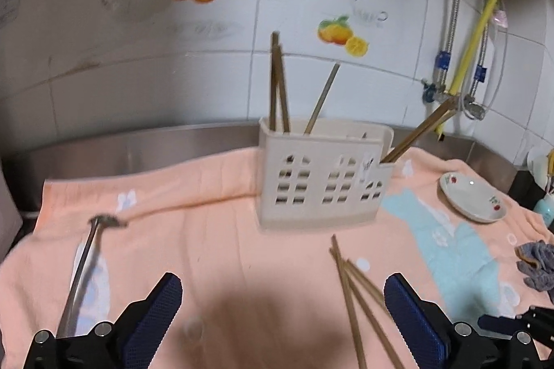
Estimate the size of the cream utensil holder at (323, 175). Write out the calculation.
Real size ≈ 15.3 cm
Edges: (325, 227), (326, 118)
Apparent size = √((326 - 325)² + (227 - 118)²) = 109 px
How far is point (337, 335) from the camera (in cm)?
22.8
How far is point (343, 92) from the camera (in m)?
0.41
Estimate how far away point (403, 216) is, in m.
0.41
